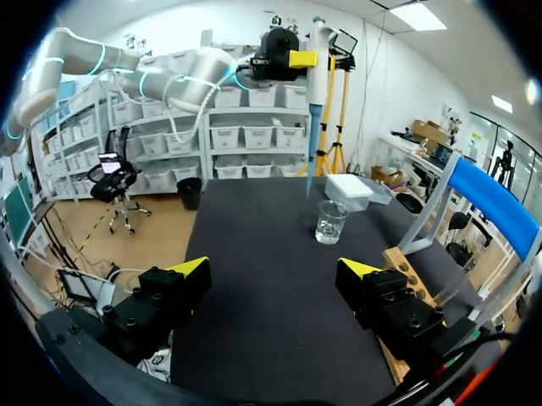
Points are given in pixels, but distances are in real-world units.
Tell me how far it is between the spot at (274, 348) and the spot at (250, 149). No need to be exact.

distance from the spot at (274, 348) to the spot at (250, 149) is roughly 1.7 m

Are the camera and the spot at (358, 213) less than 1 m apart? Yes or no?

yes

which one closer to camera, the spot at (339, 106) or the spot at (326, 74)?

Between the spot at (339, 106) and the spot at (326, 74), the one more in the foreground is the spot at (326, 74).

